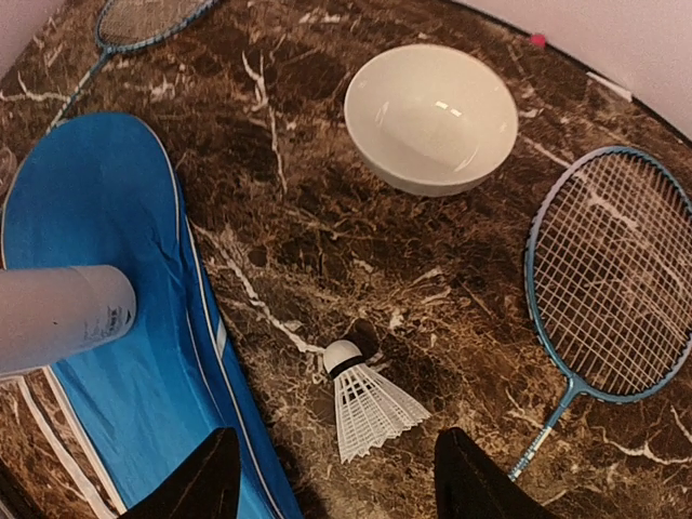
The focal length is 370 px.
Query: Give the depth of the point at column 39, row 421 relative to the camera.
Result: I'd estimate 0.264 m.
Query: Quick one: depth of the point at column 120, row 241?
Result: Roughly 0.284 m.
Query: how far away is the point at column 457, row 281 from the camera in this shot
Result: 0.265 m, roughly.
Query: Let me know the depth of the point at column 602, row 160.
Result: The camera is 0.275 m from the point at column 602, row 160.
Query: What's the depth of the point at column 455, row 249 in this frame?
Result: About 0.270 m from the camera.
